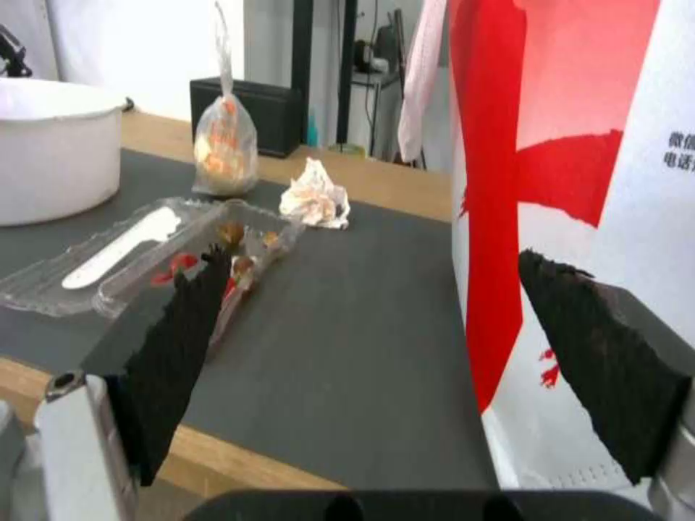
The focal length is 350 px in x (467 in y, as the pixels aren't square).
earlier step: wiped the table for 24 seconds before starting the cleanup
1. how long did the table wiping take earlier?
24 seconds
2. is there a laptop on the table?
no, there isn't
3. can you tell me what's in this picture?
a gripper with dark, ragged-edged fingers is over a table with a grey mat, holding an open clear plastic container with food scraps, a crumpled tissue, a tied plastic bag, a white tub and a big red and white bag.
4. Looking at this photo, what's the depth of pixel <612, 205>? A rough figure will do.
155 millimeters.
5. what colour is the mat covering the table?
the mat is dark grey.
